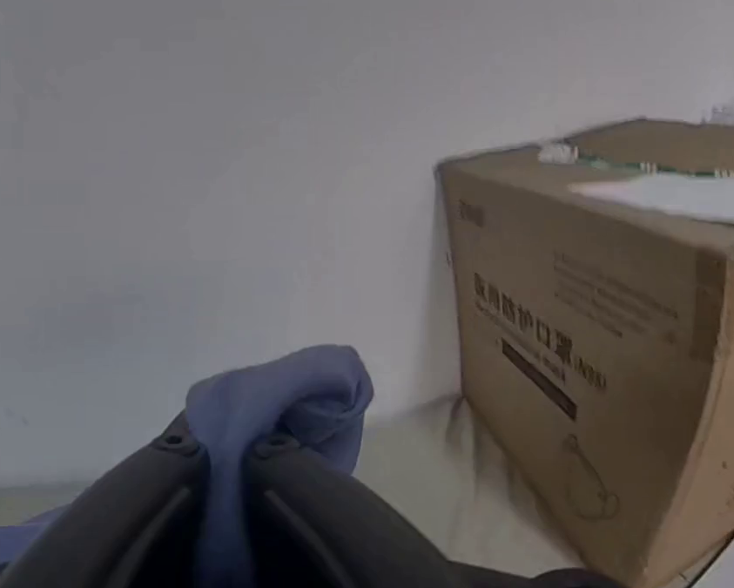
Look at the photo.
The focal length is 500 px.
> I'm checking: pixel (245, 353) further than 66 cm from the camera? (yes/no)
yes
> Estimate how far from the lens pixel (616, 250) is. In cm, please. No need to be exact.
50
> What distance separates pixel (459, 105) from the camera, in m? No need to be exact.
0.88
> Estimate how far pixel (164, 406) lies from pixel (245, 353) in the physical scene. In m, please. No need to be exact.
0.20
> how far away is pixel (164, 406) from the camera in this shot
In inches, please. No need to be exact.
36
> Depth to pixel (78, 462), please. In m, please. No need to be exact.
0.90
